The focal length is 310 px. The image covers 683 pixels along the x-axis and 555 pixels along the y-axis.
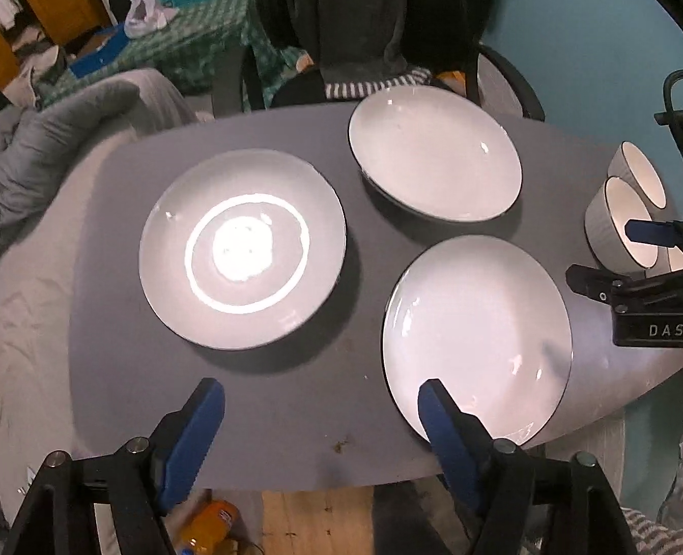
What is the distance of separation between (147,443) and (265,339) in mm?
149

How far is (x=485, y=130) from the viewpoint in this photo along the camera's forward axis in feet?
0.946

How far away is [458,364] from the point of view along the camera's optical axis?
9.36 inches

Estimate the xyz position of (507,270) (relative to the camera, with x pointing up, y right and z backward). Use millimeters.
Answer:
(9, 152, -256)

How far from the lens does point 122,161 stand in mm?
285

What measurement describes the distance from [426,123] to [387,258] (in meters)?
0.158

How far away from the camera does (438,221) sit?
10.10 inches

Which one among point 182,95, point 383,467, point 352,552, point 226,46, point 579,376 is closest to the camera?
point 383,467

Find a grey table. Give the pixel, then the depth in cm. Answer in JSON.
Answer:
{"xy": [300, 403], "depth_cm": 22.4}

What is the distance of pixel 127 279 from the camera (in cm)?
24.5

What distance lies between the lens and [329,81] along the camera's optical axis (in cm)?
61.9

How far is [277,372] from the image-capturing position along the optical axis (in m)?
0.231

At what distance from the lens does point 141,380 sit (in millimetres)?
219

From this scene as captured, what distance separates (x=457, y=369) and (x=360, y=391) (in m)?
0.083

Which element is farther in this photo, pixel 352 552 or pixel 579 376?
pixel 352 552

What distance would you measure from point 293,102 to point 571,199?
56.7 centimetres

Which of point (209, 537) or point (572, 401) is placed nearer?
point (572, 401)

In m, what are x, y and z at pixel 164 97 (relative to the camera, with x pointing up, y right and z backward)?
(0.610, -0.565, -0.781)
